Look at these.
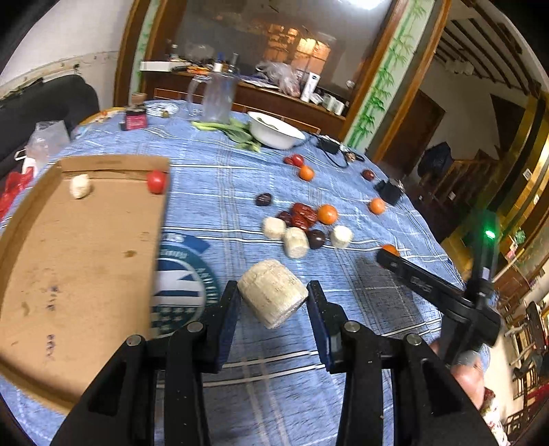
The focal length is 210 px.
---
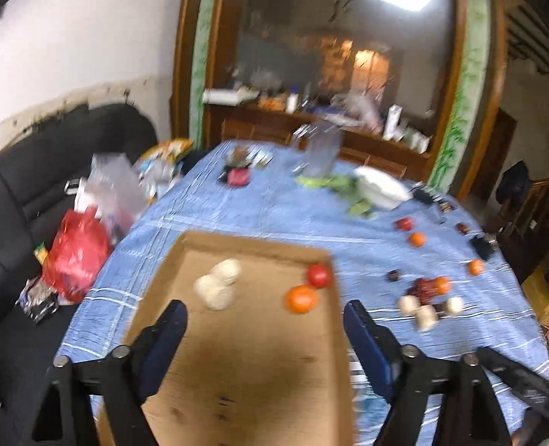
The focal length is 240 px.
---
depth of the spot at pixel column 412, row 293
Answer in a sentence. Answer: The distance from the camera to the spot at pixel column 412, row 293 is 29.6 centimetres.
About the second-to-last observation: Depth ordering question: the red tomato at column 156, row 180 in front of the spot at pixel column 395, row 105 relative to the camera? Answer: Yes.
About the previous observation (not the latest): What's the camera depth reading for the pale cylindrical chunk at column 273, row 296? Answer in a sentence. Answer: The distance from the camera to the pale cylindrical chunk at column 273, row 296 is 9.7 centimetres.
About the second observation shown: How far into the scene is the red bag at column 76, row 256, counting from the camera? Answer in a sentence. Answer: The z-distance from the camera to the red bag at column 76, row 256 is 44.6 centimetres.
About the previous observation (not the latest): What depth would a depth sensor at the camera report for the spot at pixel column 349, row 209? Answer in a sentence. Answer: The spot at pixel column 349, row 209 lies at roughly 36.7 centimetres from the camera.
